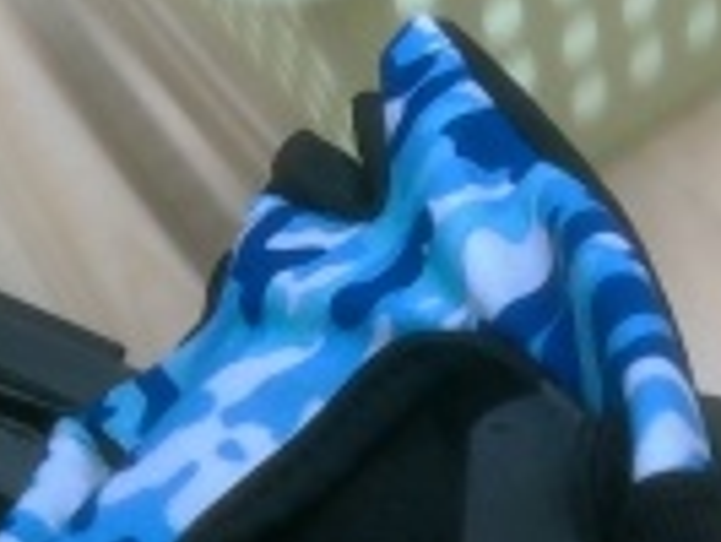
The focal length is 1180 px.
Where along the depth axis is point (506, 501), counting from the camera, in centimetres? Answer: 8.1
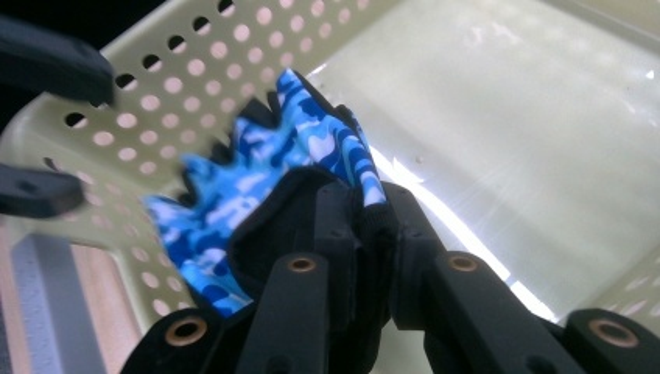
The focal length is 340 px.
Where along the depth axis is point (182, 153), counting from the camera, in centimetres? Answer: 20.5
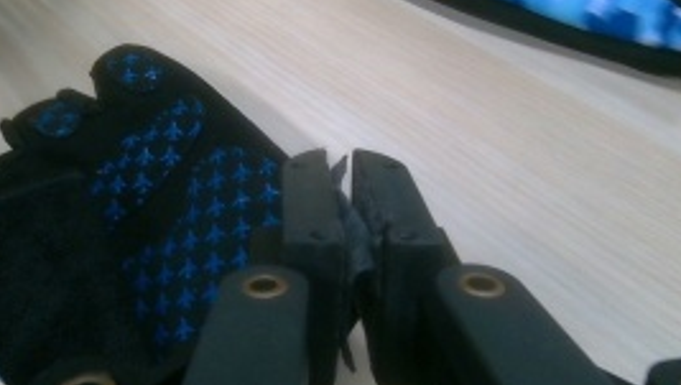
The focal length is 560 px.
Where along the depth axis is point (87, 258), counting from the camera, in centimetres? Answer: 10.9
